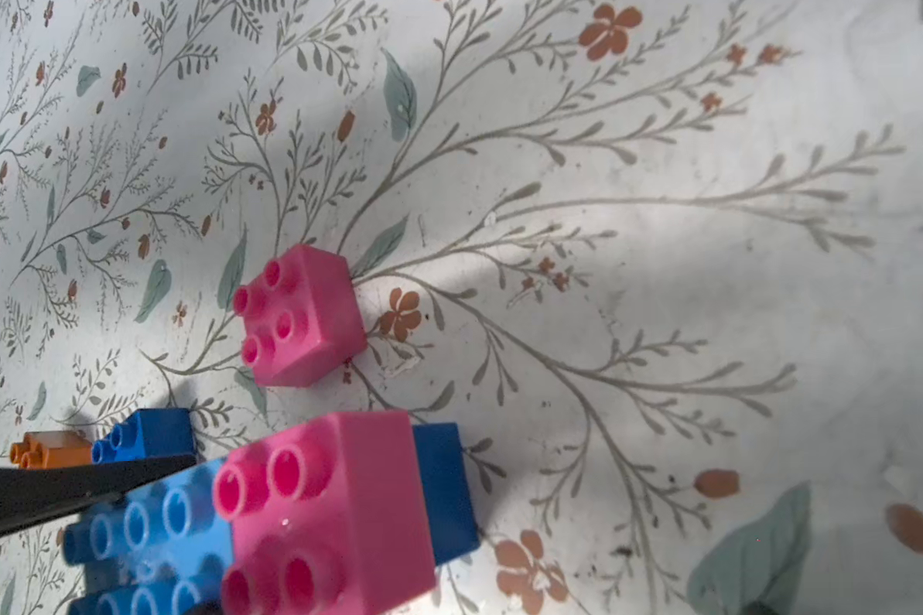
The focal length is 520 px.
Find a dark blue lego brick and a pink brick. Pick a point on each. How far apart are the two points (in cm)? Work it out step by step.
Dark blue lego brick: pixel (437, 438), depth ~ 13.1 cm
Pink brick: pixel (318, 493), depth ~ 8.7 cm
Gap in the image plane ~ 1.6 cm
Depth gap = 13.1 - 8.7 = 4.4 cm
Straight-line distance = sqrt(gap in the image plane**2 + depth gap**2) = sqrt(1.6**2 + 4.4**2) = 4.7 cm
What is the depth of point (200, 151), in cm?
22.8
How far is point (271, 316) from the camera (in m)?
0.160
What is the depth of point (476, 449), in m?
0.139
